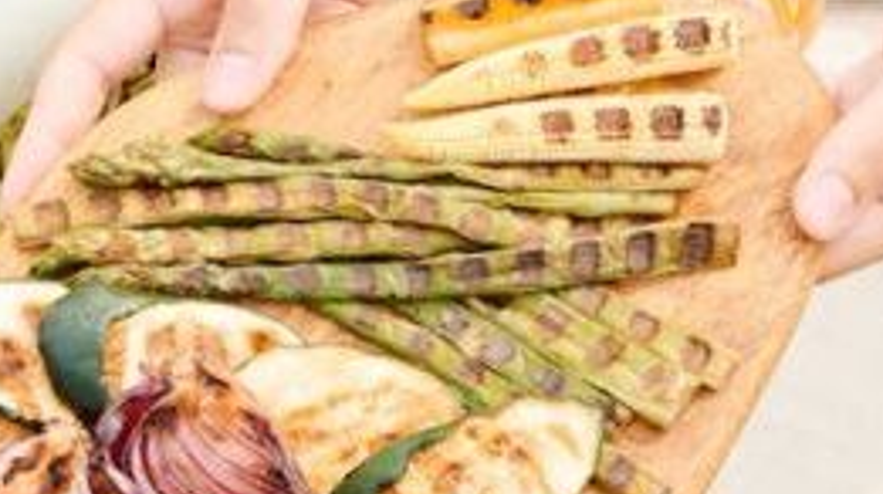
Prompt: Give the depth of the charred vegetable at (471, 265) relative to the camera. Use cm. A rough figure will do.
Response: 138 centimeters.

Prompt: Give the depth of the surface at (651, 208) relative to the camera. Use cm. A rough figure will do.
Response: 139 centimeters.

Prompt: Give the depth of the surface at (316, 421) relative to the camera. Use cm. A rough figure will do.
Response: 136 centimeters.

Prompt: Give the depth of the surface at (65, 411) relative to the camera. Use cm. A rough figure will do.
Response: 137 centimeters.

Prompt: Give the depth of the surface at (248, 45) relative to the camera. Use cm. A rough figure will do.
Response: 143 centimeters.

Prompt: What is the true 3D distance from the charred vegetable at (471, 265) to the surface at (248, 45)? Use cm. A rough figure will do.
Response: 13 centimeters.

